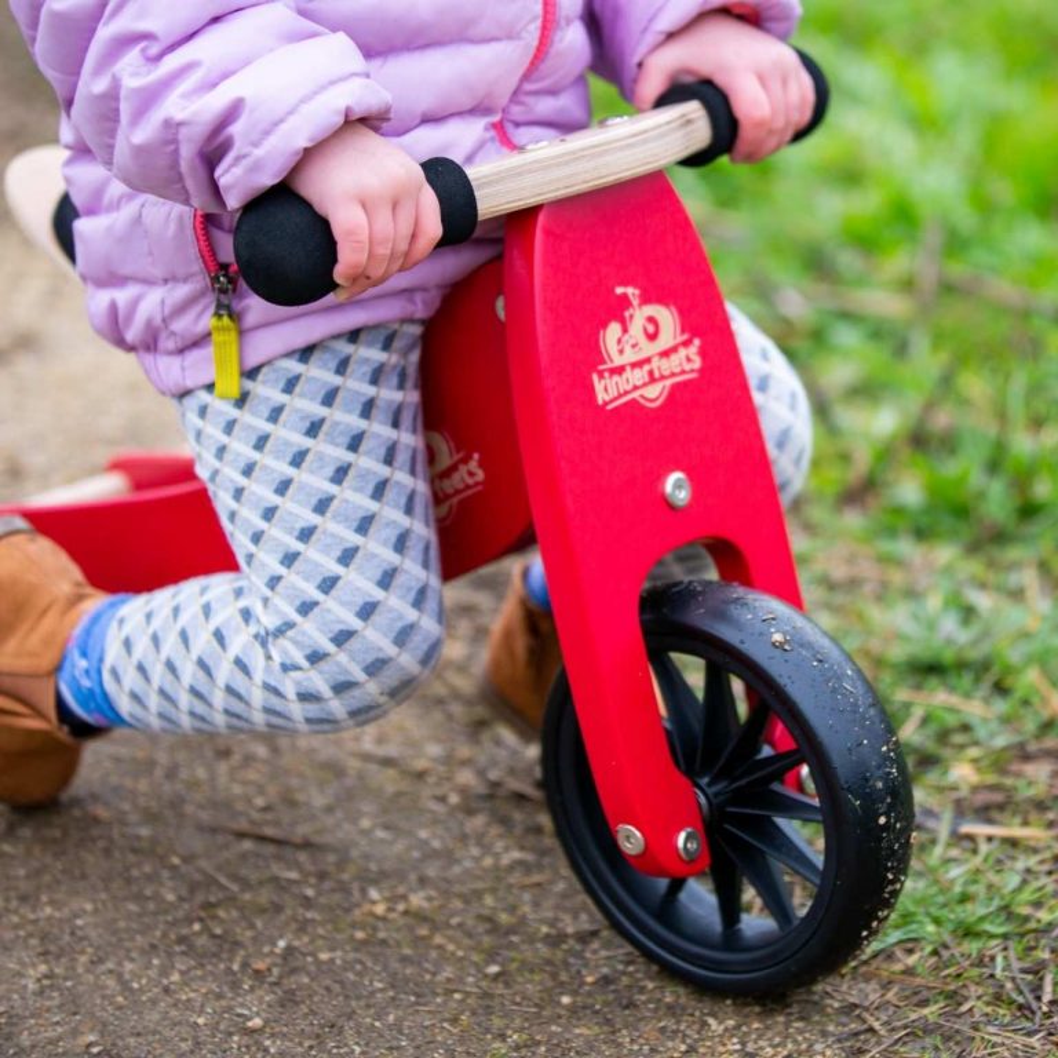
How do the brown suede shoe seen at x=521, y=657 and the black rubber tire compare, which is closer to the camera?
black rubber tire
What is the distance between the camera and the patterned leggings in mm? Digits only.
1144
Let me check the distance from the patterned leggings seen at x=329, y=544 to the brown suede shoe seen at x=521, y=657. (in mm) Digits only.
256
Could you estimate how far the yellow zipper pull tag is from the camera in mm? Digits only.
1122
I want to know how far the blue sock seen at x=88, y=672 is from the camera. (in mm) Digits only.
1214
